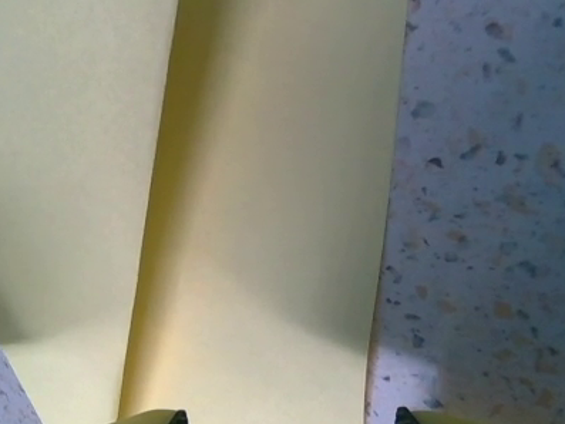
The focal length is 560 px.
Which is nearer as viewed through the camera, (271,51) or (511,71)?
(511,71)

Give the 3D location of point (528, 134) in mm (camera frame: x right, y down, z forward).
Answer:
(34, -11, 77)

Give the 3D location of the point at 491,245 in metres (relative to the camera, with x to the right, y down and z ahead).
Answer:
(0.031, 0.005, 0.084)

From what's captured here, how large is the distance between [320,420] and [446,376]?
33 mm

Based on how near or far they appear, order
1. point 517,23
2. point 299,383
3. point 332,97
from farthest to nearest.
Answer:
point 299,383 → point 332,97 → point 517,23

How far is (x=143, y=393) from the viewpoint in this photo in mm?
154

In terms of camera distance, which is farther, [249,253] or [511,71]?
[249,253]

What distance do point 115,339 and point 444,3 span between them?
4.19 inches

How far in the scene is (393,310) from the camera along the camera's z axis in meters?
0.10

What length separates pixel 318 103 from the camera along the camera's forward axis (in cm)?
9.7

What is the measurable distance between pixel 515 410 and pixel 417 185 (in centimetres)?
3.9

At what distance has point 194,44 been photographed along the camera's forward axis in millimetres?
110

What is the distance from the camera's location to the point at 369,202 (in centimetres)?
9.5

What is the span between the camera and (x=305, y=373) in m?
0.11

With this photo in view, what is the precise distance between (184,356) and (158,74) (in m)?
0.07

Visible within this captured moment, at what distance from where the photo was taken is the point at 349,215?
9.8 cm

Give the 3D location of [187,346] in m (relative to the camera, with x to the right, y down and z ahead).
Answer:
(-0.024, 0.034, 0.138)

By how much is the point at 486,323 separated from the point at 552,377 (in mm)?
12

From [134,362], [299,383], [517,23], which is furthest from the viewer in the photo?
[134,362]

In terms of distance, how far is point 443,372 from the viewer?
9.4 centimetres

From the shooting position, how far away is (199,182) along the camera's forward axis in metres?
0.12

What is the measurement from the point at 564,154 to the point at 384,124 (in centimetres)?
2.7

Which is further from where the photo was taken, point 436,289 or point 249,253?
point 249,253
